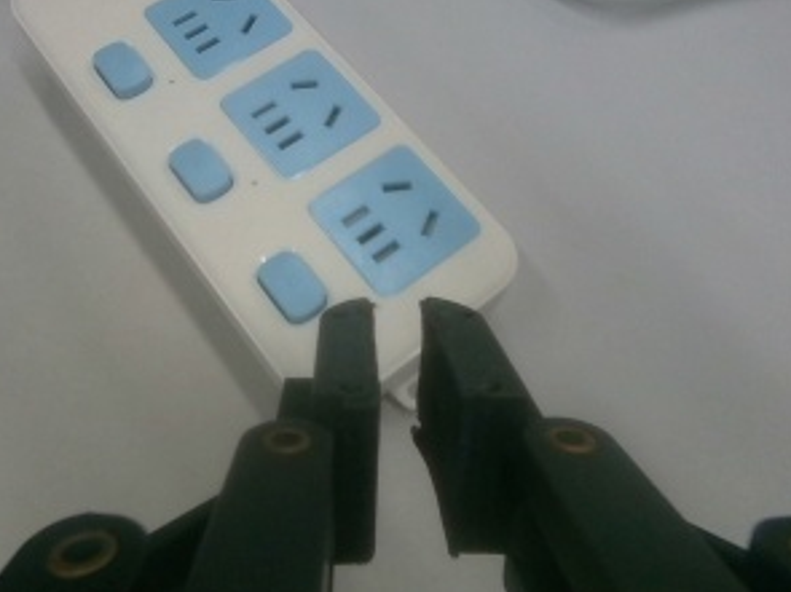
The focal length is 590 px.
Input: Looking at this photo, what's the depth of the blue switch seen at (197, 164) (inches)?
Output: The depth is 6 inches.
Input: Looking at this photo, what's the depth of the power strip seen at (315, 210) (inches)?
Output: The depth is 6 inches.
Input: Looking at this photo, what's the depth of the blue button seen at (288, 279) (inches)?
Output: The depth is 6 inches.
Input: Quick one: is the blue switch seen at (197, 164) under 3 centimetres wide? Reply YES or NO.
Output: YES
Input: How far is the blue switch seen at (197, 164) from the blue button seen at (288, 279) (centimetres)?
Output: approx 4 centimetres
